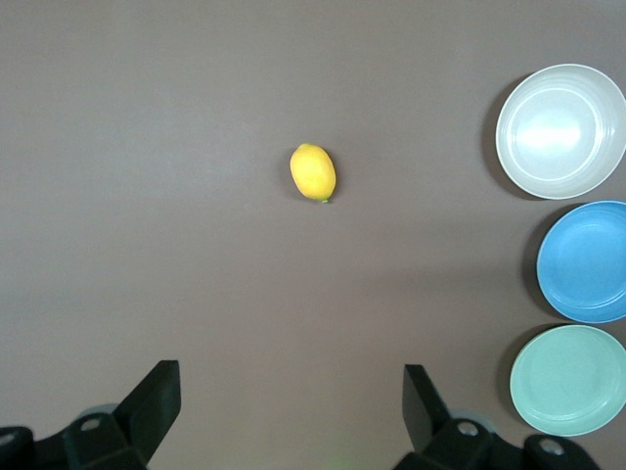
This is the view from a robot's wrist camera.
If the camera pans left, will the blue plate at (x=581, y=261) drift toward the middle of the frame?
no
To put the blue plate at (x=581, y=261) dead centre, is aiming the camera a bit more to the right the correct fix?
yes
